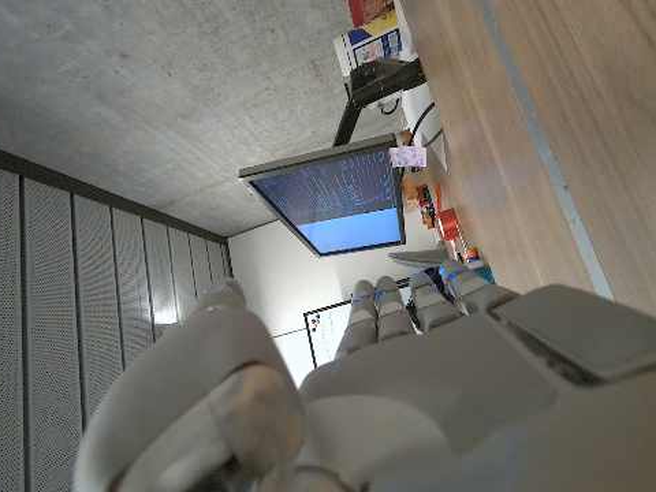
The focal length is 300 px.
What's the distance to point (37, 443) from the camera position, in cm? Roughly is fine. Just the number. 113
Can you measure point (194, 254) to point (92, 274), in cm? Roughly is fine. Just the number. 87
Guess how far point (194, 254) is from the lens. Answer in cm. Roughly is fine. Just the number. 243
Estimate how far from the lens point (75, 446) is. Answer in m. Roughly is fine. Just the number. 1.27
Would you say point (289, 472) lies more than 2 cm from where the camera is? Yes
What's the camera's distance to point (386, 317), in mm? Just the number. 121
